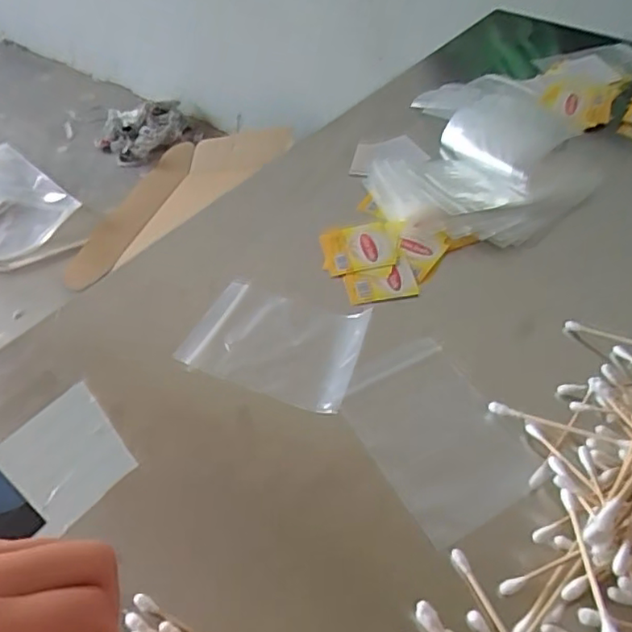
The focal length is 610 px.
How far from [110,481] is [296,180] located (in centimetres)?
26.9

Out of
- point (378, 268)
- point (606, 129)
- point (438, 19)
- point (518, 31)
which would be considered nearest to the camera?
point (378, 268)

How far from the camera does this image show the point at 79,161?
1340 millimetres

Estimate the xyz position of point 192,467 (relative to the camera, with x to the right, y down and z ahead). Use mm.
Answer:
(-60, 74, 296)

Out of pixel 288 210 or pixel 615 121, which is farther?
pixel 615 121

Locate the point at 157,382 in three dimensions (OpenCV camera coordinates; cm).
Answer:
(-8.6, 3.6, 33.1)

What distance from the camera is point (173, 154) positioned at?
121.0 centimetres

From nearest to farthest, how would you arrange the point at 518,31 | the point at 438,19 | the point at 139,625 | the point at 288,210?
the point at 139,625
the point at 288,210
the point at 518,31
the point at 438,19

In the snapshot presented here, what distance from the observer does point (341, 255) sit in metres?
0.40

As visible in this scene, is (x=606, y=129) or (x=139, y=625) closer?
(x=139, y=625)

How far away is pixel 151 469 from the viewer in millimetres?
297

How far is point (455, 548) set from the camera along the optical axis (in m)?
0.26

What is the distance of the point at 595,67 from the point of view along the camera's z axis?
0.55 m

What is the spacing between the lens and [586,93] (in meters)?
0.51

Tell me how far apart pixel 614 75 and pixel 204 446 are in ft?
1.62

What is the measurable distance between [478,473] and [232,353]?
147 mm

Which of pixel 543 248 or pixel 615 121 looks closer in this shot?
pixel 543 248

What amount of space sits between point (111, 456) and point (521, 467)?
0.652 ft

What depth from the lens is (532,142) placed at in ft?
1.45

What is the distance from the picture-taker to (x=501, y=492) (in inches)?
10.92

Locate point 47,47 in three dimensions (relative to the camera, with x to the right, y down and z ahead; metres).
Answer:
(-0.716, -0.716, 1.620)

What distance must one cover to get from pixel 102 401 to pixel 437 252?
8.73 inches

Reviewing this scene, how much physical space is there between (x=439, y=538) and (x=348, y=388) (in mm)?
88
